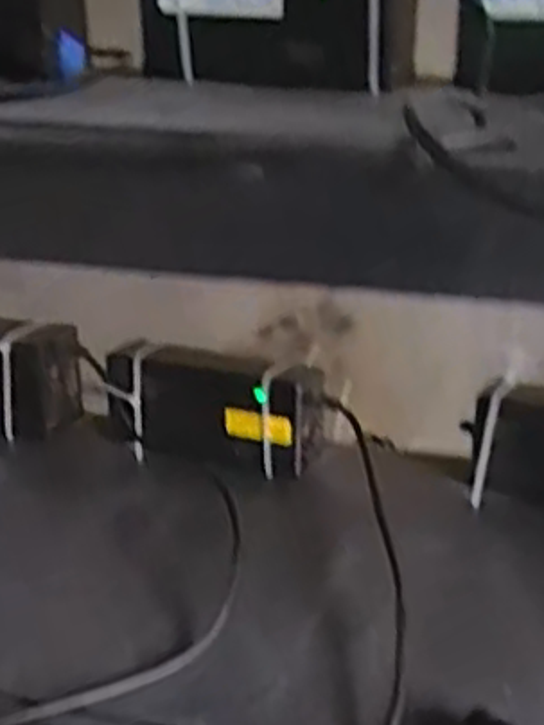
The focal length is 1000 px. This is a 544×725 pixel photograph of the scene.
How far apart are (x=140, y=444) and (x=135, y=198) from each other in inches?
16.07

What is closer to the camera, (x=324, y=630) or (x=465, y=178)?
(x=465, y=178)

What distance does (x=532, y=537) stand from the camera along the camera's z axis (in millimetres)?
701

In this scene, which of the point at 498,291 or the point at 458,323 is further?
the point at 458,323

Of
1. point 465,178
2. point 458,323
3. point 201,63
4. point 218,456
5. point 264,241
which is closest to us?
point 465,178

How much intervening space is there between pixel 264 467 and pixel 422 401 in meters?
0.792

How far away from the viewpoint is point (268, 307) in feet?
4.441

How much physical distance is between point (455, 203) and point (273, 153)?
72 millimetres

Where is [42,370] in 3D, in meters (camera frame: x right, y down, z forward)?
(-0.185, 0.008, 0.820)

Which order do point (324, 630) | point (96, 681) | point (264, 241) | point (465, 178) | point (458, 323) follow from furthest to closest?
point (458, 323) → point (324, 630) → point (96, 681) → point (264, 241) → point (465, 178)

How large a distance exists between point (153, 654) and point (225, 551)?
95 millimetres

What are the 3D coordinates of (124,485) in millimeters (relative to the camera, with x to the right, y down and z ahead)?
(-112, 95, 766)

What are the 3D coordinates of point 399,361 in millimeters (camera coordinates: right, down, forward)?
(192, 0, 1496)

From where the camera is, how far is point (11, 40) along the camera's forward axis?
75.8cm

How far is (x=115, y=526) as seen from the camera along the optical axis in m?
0.705

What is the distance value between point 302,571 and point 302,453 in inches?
5.38

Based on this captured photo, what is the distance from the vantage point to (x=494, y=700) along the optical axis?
51.1 cm

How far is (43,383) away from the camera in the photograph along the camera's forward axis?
0.822 m

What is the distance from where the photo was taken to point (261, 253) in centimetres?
39.7

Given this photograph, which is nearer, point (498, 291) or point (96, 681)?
point (498, 291)

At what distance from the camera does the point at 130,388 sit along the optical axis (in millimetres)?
800

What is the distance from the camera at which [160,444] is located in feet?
2.605
